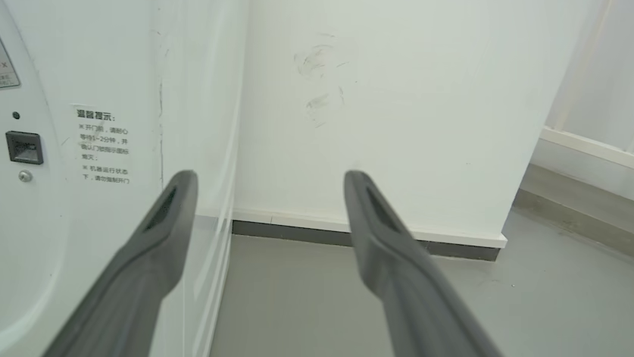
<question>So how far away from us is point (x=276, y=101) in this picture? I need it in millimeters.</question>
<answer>831 mm</answer>
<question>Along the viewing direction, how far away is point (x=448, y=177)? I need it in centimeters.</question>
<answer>93.9 cm</answer>
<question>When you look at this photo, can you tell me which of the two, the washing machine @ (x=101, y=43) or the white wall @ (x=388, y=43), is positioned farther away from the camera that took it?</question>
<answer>the white wall</answer>
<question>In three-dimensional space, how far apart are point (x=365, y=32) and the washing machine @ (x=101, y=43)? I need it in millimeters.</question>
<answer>671 mm</answer>
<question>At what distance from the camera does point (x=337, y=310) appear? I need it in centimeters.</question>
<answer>81.7 cm</answer>
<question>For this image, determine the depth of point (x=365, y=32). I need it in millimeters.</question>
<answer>778 mm</answer>
